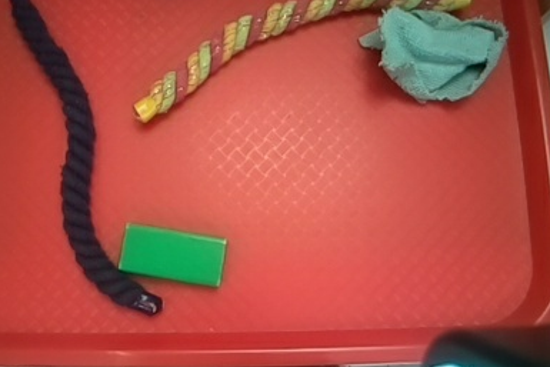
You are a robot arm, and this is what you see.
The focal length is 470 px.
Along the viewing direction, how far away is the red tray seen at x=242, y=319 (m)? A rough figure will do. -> 0.29 m.
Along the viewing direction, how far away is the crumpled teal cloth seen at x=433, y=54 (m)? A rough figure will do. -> 0.29 m.
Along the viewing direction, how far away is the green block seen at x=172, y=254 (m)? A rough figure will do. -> 0.28 m.
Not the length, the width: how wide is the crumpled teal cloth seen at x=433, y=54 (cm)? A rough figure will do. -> 8 cm.
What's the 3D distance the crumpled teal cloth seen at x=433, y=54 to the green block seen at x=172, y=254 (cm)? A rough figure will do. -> 20 cm.
